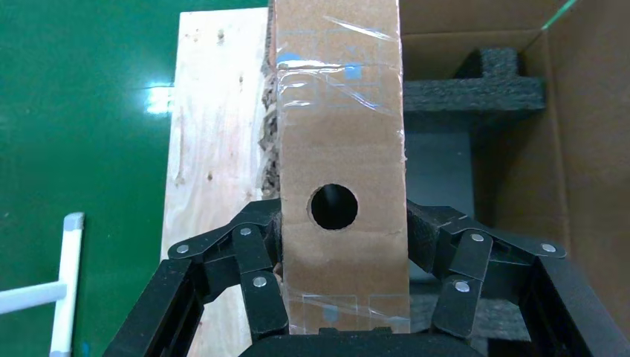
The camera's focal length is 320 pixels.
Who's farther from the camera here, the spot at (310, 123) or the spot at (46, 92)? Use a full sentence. When the spot at (310, 123) and the spot at (46, 92) are compared by camera distance, the farther is the spot at (46, 92).
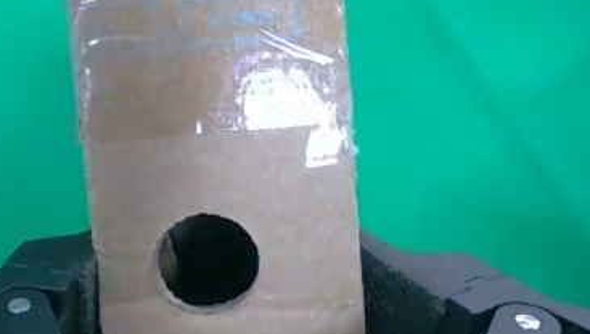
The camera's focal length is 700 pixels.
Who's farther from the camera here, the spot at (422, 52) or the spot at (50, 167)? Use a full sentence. When the spot at (422, 52) and the spot at (50, 167) are compared by camera distance, the farther is the spot at (422, 52).
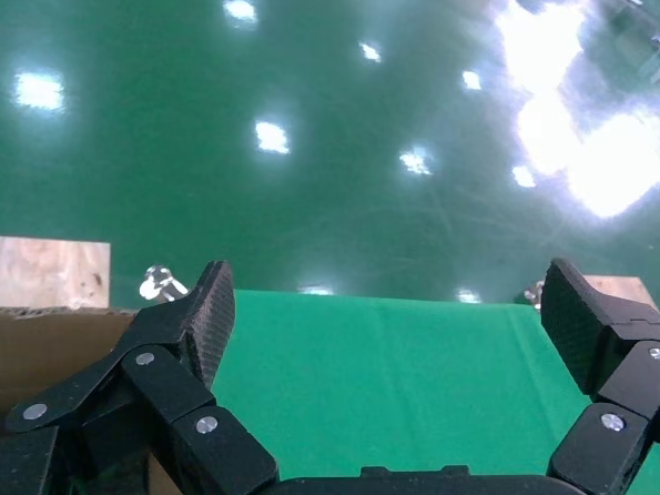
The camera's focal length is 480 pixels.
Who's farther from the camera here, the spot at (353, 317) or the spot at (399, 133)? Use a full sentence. When the spot at (353, 317) and the spot at (399, 133) are compared by camera distance, the farther is the spot at (399, 133).
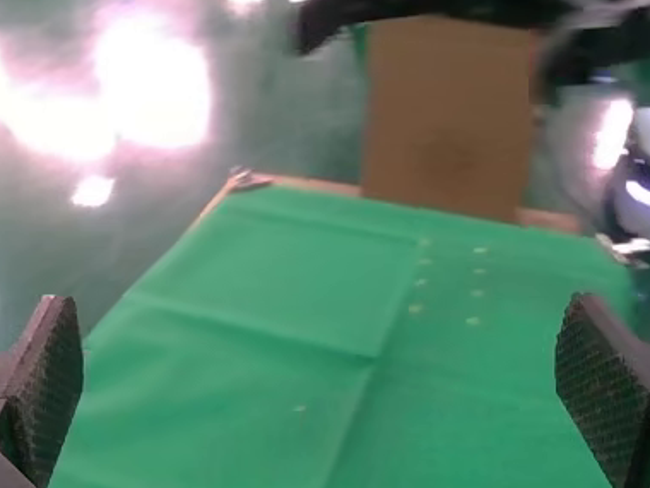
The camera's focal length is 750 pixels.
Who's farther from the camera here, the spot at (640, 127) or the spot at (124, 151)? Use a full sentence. When the spot at (640, 127) and the spot at (124, 151) are compared by camera distance, the farther is the spot at (124, 151).
